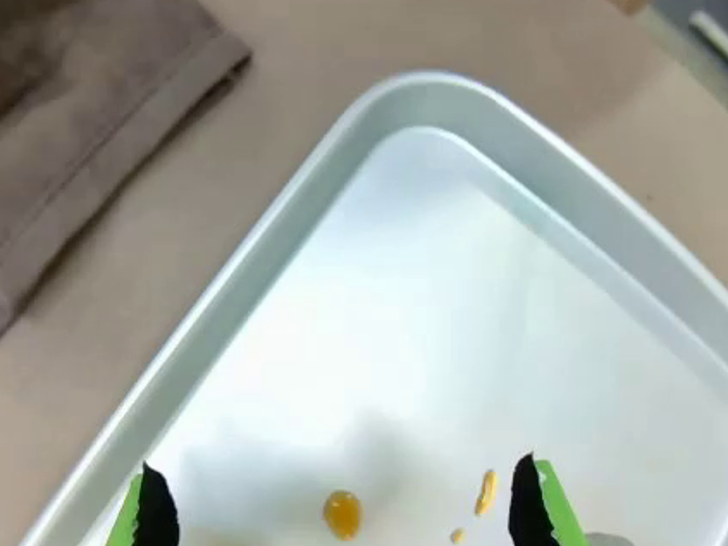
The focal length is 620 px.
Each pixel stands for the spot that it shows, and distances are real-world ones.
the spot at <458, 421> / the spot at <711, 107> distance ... 24 cm
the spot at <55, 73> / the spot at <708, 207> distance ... 34 cm
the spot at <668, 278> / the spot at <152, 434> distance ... 24 cm
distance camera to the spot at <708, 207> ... 31 cm
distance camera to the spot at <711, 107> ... 33 cm
